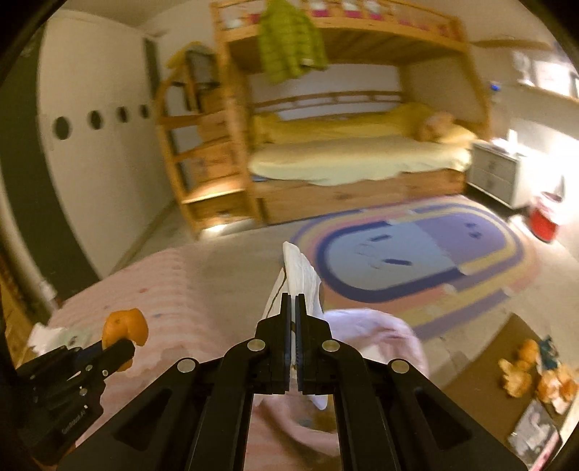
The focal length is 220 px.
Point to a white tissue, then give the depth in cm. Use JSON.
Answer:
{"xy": [300, 275], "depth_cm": 15.1}

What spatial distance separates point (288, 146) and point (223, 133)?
2.076ft

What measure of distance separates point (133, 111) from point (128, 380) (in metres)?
2.27

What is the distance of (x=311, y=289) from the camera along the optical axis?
0.14 metres

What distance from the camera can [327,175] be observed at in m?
1.20

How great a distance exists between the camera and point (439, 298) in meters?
0.69

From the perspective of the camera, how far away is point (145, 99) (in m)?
1.55

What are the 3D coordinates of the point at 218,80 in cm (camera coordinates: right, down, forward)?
(-72.5, -162.3, 164.3)

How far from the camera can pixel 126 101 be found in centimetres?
126.1

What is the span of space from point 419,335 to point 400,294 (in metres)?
0.19

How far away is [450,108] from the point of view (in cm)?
144.3

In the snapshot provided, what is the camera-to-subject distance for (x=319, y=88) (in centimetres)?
208.4

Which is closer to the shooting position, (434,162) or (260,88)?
(434,162)

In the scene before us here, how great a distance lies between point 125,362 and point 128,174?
6.345 feet

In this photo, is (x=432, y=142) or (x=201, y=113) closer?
(x=432, y=142)

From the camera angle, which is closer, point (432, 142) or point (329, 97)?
point (432, 142)

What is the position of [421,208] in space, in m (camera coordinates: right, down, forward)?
(0.814, -0.240, 1.233)

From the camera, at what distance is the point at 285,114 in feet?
7.32
